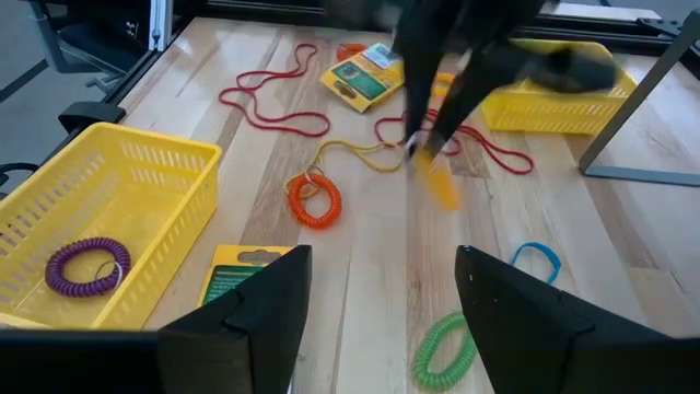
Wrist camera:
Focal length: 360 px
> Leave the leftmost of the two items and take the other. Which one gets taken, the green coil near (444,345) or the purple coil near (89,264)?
The green coil
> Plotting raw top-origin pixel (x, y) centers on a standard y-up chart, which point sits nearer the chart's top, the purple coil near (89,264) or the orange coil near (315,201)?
The purple coil
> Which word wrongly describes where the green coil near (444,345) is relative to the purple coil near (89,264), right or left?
Left
